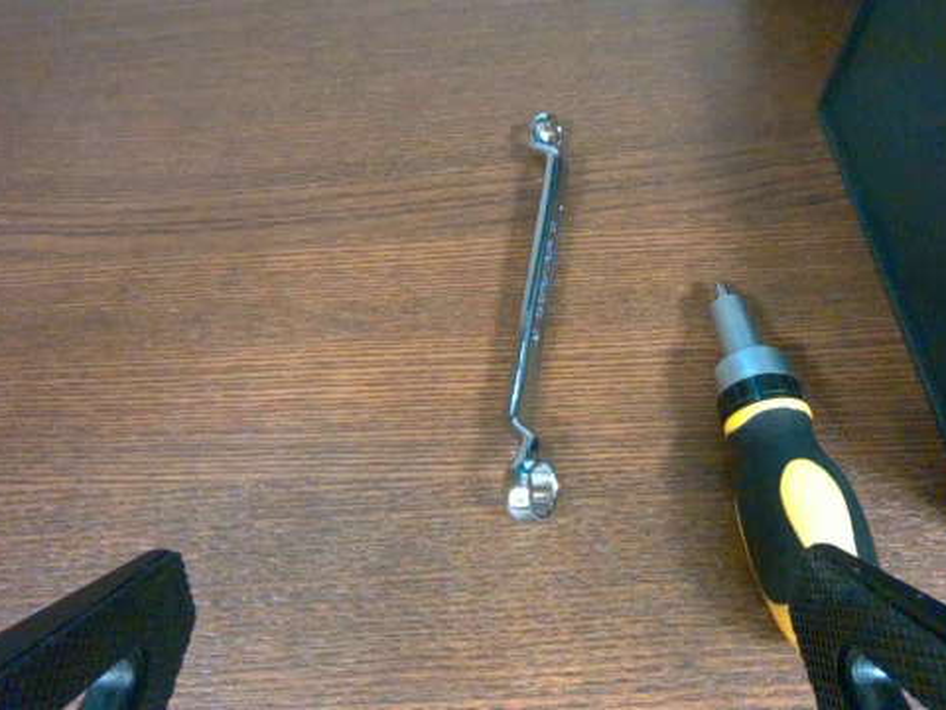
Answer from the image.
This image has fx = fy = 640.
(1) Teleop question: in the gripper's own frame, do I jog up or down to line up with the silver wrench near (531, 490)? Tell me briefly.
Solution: You'd move down.
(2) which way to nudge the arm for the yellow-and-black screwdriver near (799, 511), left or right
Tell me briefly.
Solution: That's right.
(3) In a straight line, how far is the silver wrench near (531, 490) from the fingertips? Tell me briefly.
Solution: 3.9 in from the fingertips.
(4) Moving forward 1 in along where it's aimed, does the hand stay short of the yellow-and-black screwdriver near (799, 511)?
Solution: Yes.
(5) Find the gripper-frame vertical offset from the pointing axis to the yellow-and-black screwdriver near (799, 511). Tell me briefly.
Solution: Move the gripper 1.3 in down.
